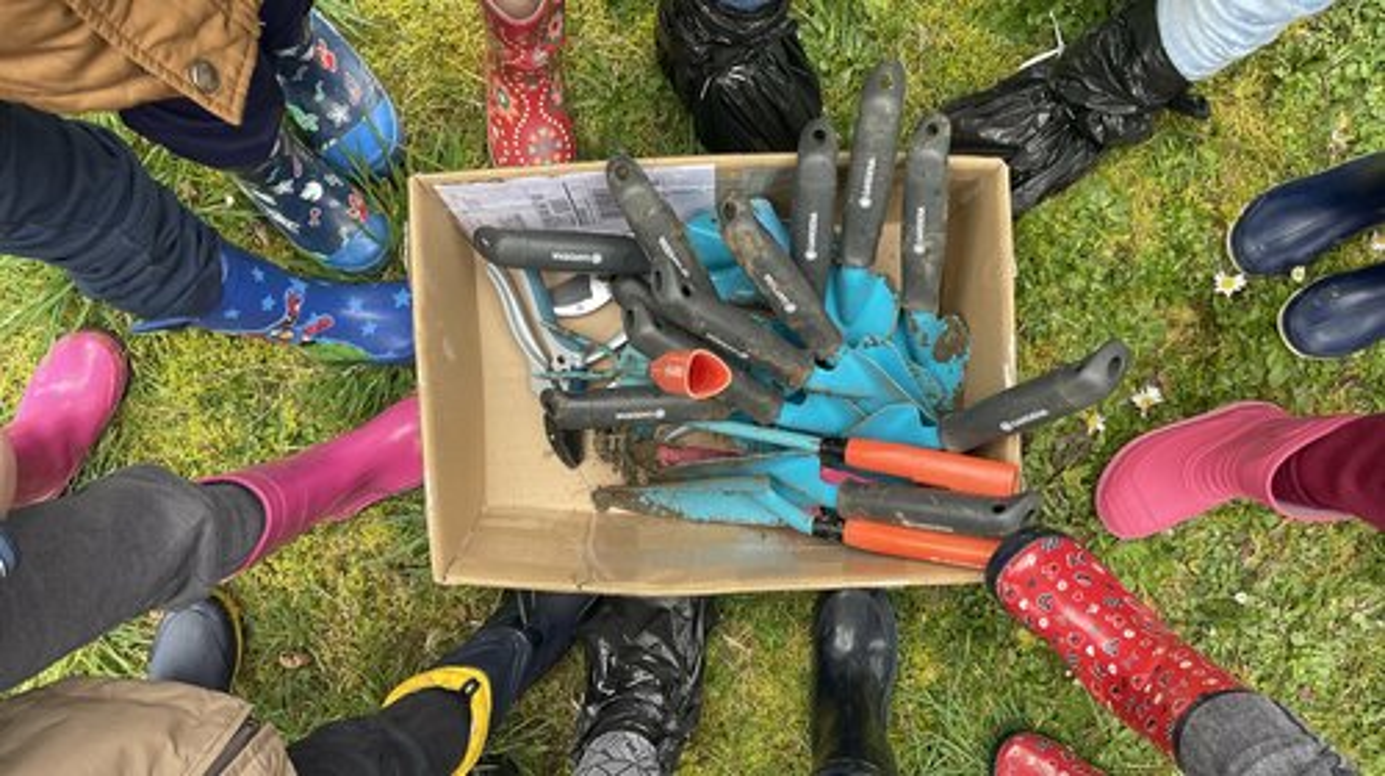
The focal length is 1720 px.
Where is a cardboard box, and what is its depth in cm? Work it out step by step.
Position in the image: (552, 505)
Opposite edges: (425, 455), (1012, 333)
Apparent size = √((1012 - 425)² + (455 - 333)²) = 600 px
True size ≈ 40.8 cm
Depth = focal length · true size / apparent size = 1720 · 40.8 / 600 = 117.0 cm
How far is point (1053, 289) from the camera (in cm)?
130.1
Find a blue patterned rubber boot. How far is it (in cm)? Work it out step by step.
Position in the image: (306, 311)
Opposite edges: (137, 325), (411, 328)
Apparent size = √((411 - 137)² + (328 - 325)²) = 274 px
True size ≈ 19.8 cm
Depth = focal length · true size / apparent size = 1720 · 19.8 / 274 = 124.3 cm
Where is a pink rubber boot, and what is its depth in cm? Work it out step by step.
Position in the image: (1206, 466)
Opposite edges: (1098, 500), (1355, 417)
Apparent size = √((1355 - 1098)² + (500 - 417)²) = 270 px
True size ≈ 19.6 cm
Depth = focal length · true size / apparent size = 1720 · 19.6 / 270 = 124.9 cm
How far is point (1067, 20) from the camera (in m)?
1.299
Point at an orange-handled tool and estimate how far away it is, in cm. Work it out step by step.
Position in the image: (890, 458)
Opposite edges: (688, 425), (1017, 483)
Apparent size = √((1017 - 688)² + (483 - 425)²) = 334 px
True size ≈ 21.1 cm
Depth = focal length · true size / apparent size = 1720 · 21.1 / 334 = 108.7 cm
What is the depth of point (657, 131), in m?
1.323
